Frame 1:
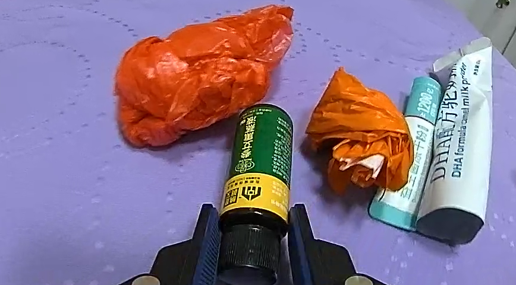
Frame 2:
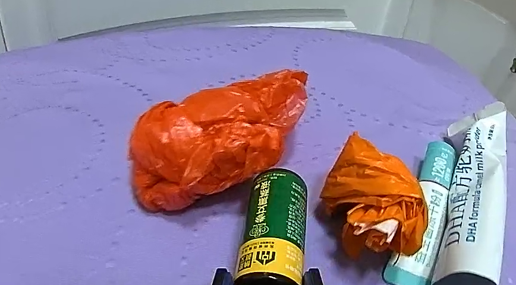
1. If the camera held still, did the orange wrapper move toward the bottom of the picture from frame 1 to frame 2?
yes
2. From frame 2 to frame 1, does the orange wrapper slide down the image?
no
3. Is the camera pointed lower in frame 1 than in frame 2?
yes
